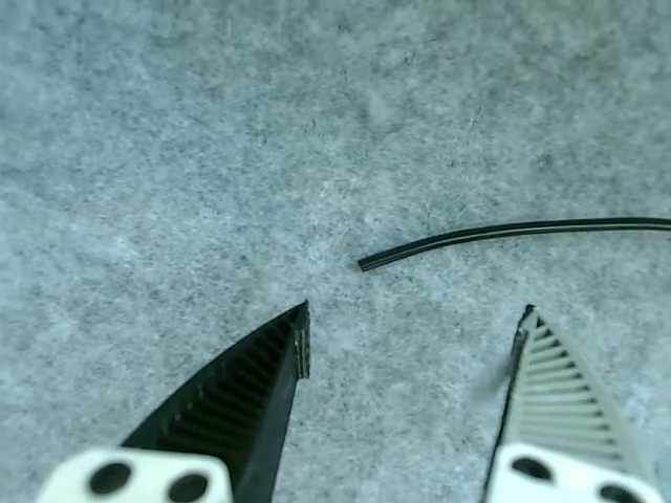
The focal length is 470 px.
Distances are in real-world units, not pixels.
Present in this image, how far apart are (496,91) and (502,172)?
2.3 centimetres

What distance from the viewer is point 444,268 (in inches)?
5.85

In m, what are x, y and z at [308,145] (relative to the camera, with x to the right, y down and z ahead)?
(-0.007, -0.031, 0.137)

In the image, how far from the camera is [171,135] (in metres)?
0.133

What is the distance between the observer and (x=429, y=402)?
0.524ft

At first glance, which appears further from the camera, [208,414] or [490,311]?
[490,311]

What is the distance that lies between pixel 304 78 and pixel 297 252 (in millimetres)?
50

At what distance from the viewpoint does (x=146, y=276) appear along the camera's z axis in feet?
0.465

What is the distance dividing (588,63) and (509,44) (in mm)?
25

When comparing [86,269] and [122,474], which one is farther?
[86,269]

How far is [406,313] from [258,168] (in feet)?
0.212

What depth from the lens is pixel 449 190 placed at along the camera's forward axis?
0.469 feet

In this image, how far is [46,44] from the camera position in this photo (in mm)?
124

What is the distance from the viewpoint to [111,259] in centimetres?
14.0

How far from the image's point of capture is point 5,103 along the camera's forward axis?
0.416 ft

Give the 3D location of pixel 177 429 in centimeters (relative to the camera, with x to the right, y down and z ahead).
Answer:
(-2.7, 3.1, 8.2)

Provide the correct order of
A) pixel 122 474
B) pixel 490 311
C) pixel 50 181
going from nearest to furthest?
pixel 122 474 → pixel 50 181 → pixel 490 311

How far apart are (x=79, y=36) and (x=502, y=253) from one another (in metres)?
0.135

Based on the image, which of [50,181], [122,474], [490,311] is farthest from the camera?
[490,311]

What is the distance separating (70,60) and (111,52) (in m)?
0.011

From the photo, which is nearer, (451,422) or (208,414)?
(208,414)

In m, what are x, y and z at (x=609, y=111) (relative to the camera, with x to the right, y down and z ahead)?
(0.082, -0.042, 0.142)

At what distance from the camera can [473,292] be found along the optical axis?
15.1cm
